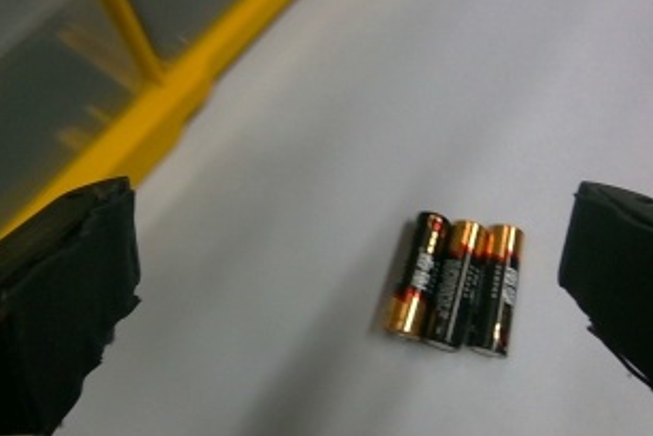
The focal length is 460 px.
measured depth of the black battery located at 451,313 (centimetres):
16.8
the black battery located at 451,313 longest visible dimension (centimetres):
5.0
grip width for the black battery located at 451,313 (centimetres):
1.5
